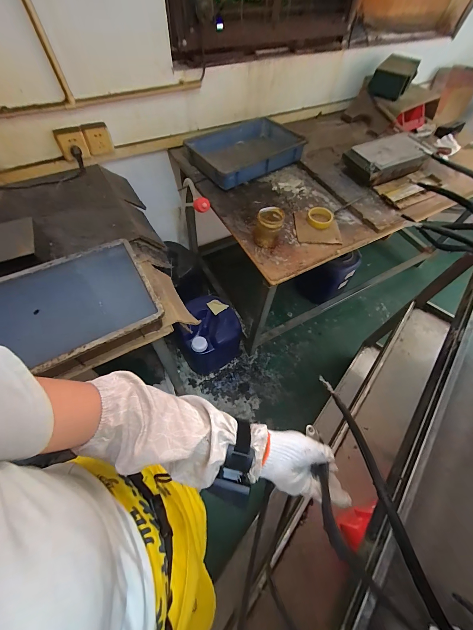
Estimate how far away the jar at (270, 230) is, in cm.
85.3
